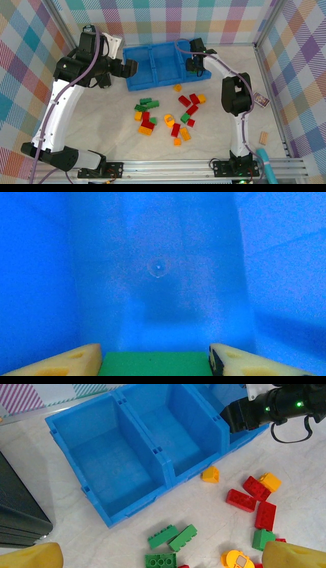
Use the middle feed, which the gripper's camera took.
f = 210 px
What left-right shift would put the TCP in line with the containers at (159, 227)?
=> 0.004m to the right
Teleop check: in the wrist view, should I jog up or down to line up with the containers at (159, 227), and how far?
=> 0.036m up
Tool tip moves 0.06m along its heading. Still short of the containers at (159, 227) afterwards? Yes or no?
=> Yes
